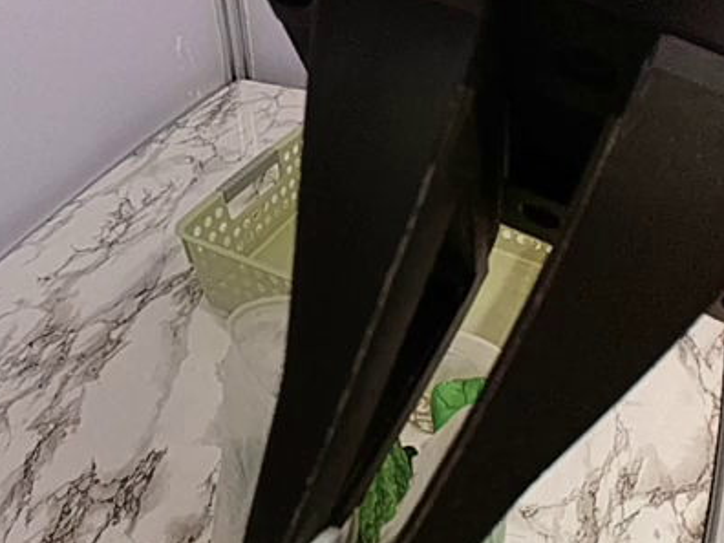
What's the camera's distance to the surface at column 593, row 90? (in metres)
0.066 m
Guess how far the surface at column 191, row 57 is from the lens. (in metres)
0.828 m
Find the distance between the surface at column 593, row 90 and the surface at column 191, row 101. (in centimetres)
86.5 cm
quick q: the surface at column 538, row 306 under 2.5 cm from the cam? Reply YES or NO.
NO
